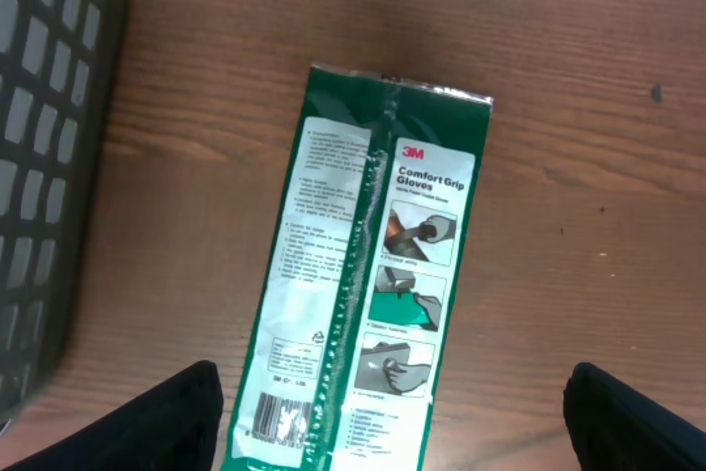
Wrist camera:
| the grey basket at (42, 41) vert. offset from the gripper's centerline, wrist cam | Up 7 centimetres |
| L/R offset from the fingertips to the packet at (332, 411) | Left 4 centimetres |
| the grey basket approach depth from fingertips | 17 centimetres |
